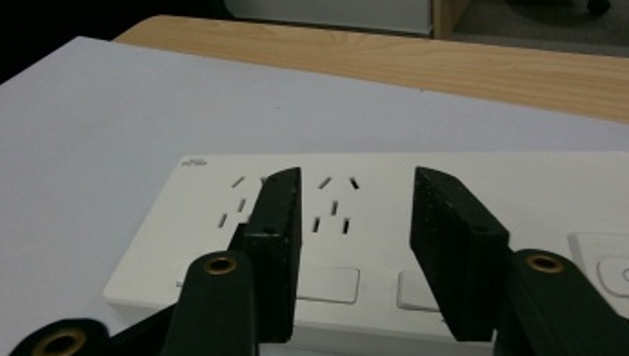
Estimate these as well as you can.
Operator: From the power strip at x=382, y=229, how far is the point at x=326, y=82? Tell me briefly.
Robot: Around 15.5 centimeters, point to point.
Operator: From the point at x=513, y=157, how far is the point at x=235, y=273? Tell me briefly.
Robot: Around 14.3 centimeters, point to point.
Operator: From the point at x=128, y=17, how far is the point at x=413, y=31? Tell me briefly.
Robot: Around 88.2 centimeters, point to point.
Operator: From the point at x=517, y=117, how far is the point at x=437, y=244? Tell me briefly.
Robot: Around 16.3 centimeters, point to point.
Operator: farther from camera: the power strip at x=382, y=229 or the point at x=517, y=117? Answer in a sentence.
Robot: The point at x=517, y=117 sits farther back.
